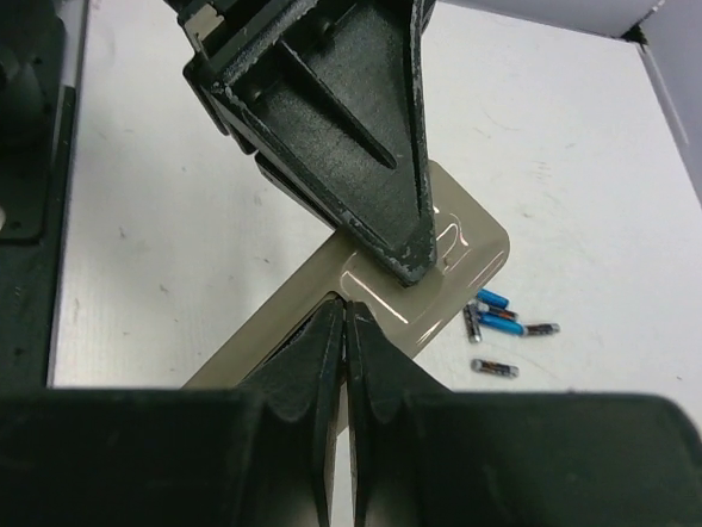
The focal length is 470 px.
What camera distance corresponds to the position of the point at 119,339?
1.042 feet

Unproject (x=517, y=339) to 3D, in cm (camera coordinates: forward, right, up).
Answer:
(42.5, 15.1, -6.8)

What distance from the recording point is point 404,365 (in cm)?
9.4

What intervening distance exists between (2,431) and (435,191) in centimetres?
13.4

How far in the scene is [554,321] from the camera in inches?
17.56

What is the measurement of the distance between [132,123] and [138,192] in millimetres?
62

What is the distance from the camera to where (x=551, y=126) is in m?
0.54

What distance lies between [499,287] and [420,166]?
326mm

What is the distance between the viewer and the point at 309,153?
0.14 metres

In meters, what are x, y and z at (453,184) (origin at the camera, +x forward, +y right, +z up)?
(0.152, 0.033, 0.026)

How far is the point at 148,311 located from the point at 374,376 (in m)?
0.28

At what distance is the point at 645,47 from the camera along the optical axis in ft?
2.24

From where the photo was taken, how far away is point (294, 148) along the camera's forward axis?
137 mm

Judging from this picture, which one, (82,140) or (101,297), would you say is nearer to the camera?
(101,297)

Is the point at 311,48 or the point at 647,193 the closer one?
the point at 311,48

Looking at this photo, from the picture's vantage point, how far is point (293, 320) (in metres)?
0.15

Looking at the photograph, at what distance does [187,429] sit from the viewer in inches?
1.28

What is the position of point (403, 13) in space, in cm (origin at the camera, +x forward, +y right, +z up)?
(13.9, 1.6, 7.5)

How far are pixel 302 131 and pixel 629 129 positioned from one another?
23.57 inches

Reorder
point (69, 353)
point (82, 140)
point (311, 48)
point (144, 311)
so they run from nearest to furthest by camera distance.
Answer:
1. point (311, 48)
2. point (69, 353)
3. point (144, 311)
4. point (82, 140)

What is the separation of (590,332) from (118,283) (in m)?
0.42

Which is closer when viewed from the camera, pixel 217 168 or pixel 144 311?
pixel 144 311

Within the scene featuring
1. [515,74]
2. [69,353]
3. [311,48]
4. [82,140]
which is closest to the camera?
[311,48]
